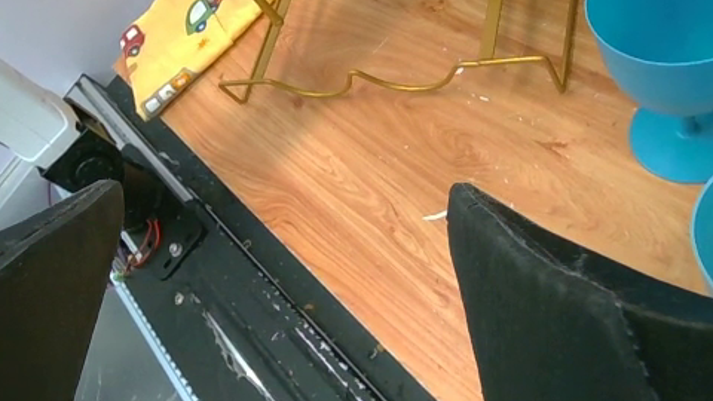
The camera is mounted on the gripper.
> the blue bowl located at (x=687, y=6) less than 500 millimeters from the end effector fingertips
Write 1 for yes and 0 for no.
1
